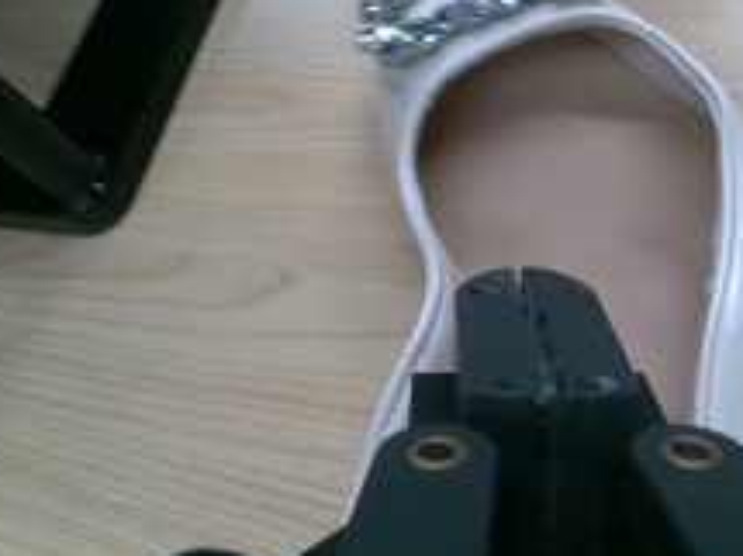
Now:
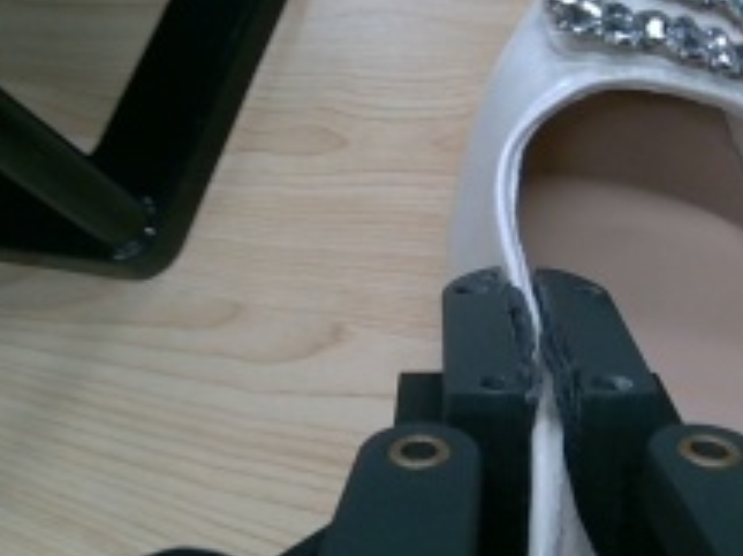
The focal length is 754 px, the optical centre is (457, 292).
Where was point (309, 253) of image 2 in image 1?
[258, 205]
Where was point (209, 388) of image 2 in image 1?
[160, 335]
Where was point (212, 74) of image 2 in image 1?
[161, 35]
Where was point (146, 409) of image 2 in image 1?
[98, 358]
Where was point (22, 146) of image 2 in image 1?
out of view
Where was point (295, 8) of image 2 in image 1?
out of view
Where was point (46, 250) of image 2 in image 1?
out of view
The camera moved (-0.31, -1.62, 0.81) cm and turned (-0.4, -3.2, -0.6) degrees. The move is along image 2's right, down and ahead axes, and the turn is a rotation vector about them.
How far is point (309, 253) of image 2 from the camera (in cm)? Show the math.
Same point in image 1: (258, 205)
Lens distortion: small
With the camera's turn undone = (258, 205) rotated by (0.4, 3.2, 0.6) degrees = (303, 199)
Parallax in y = 199 - 253 = -54 px
Pixels from centre = 199 - 292 = -93 px
Depth = (focal length * move down - pixels from centre * move ahead) / parallax = (754 * (-1.62) - (-93) * 0.81) / (-54) = (-1221.48 - (-75.33)) / (-54) = -1146.15 / (-54) = 21.2 cm
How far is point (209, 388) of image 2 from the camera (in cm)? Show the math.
Same point in image 1: (160, 335)
Lens distortion: small
With the camera's turn undone = (160, 335) rotated by (0.4, 3.2, 0.6) degrees = (207, 326)
Parallax in y = 326 - 388 = -62 px
Pixels from centre = 326 - 292 = 34 px
Depth = (focal length * move down - pixels from centre * move ahead) / parallax = (754 * (-1.62) - 34 * 0.81) / (-62) = (-1221.48 - 27.54) / (-62) = -1249.02 / (-62) = 20.1 cm
